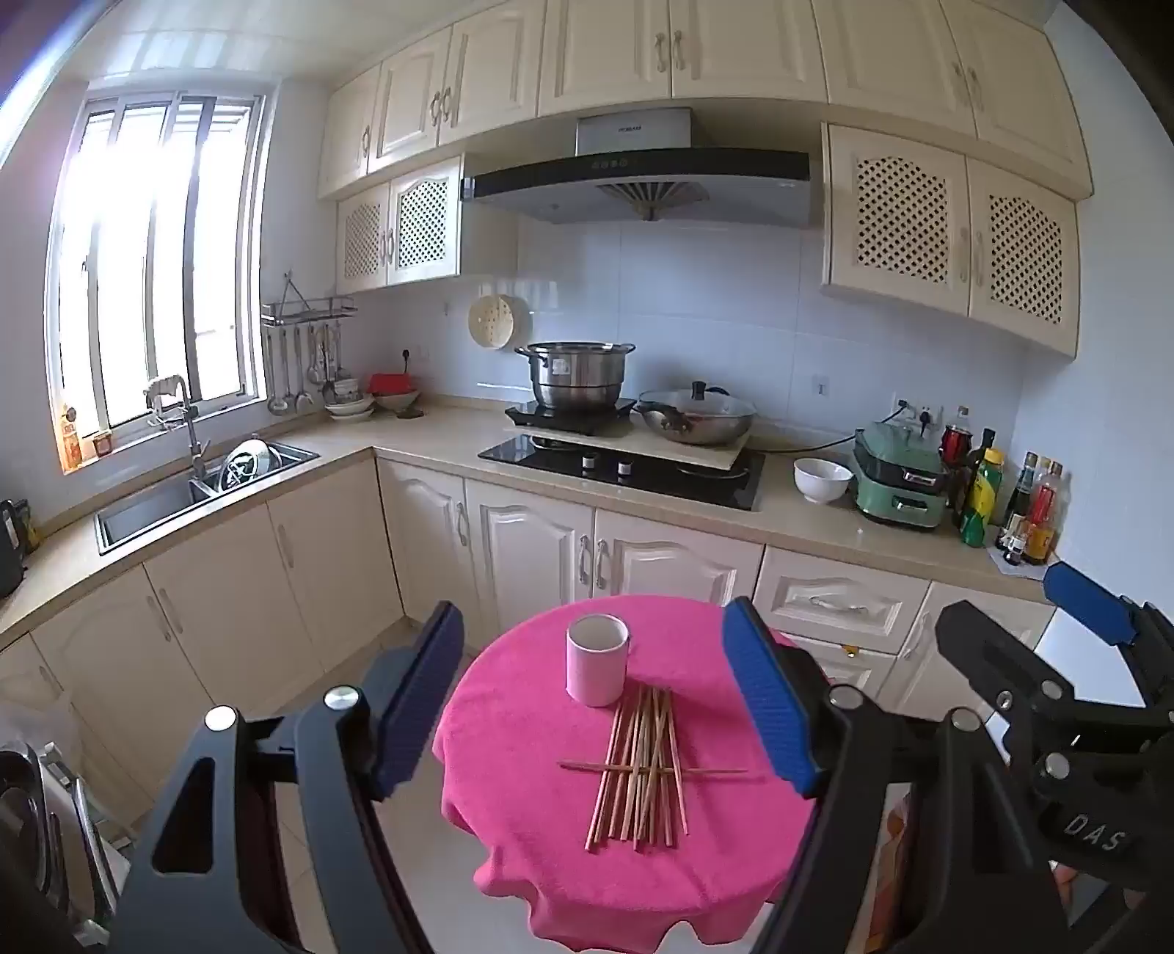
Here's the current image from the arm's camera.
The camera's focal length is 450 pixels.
> Which direction, right or left, must x grow across the image so that the cup at 601,680 gets a smaller x than the green appliance at 899,468?
Options: right | left
right
> With fake shallow focus locked on the nearest part of the scene, which of the green appliance at 899,468 or the cup at 601,680 would look crisper?
Options: the green appliance | the cup
the cup
> Approaching the cup at 601,680 to sweep it over to the green appliance at 899,468: come at it from the right or left, in camera terms?
Options: left | right
left
> If an ultrasonic sensor beside the lens pinged both, which echo would return first: the green appliance at 899,468 or the cup at 601,680?
Options: the cup | the green appliance
the cup
